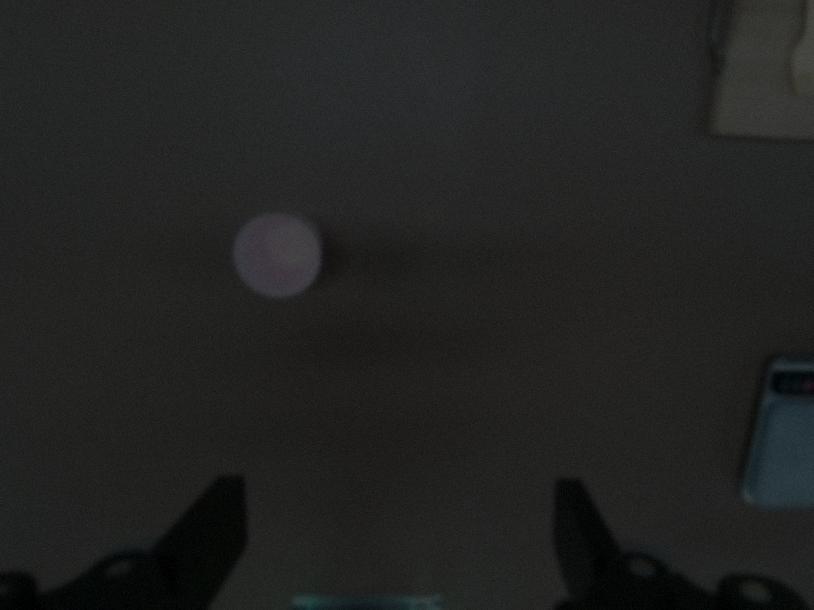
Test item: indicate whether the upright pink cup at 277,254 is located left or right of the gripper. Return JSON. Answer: {"estimate": "left"}
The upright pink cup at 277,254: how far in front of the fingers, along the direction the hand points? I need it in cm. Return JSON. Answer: {"estimate_cm": 38.4}
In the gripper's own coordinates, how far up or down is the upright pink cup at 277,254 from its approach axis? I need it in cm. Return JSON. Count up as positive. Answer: {"up_cm": 6.8}
